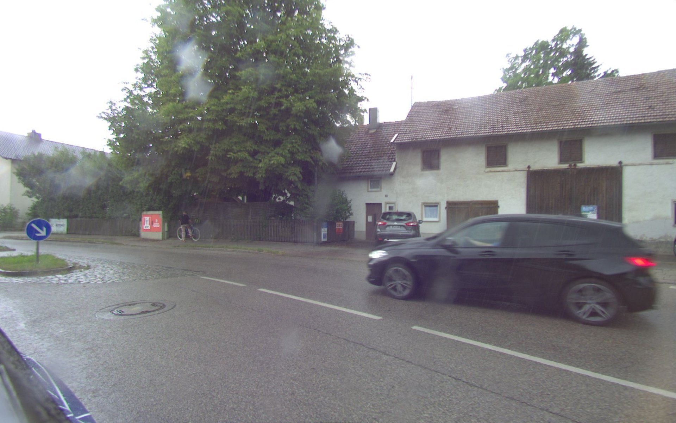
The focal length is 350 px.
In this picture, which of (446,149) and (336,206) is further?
(446,149)

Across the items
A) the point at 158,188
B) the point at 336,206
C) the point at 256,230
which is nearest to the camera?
the point at 336,206

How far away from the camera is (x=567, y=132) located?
1592 centimetres

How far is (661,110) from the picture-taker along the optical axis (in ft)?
47.6

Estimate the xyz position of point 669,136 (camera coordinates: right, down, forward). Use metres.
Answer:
(13.95, -2.96, 14.54)

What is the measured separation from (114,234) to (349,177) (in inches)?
603

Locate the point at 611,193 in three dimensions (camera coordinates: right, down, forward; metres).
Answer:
(12.02, -0.69, 15.15)

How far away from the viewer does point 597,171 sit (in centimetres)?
1537

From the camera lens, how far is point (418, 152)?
61.1 feet

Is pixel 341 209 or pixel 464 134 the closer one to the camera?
pixel 341 209

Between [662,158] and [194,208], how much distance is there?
72.2ft

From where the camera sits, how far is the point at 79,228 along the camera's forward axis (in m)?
23.7

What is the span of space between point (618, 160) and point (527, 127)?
3.86 m

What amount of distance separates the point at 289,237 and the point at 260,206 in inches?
95.3

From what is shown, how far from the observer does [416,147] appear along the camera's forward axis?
18689 mm

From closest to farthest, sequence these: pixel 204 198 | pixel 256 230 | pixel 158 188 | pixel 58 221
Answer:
pixel 256 230 < pixel 158 188 < pixel 204 198 < pixel 58 221

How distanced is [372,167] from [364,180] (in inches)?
34.3

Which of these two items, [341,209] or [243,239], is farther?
[243,239]

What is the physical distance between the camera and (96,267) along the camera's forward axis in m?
10.1

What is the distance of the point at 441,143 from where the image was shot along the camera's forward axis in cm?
1816

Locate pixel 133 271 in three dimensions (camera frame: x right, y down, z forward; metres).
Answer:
(-5.20, 1.55, 9.17)

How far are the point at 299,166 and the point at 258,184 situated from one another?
9.91 feet

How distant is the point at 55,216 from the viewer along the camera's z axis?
80.0 feet
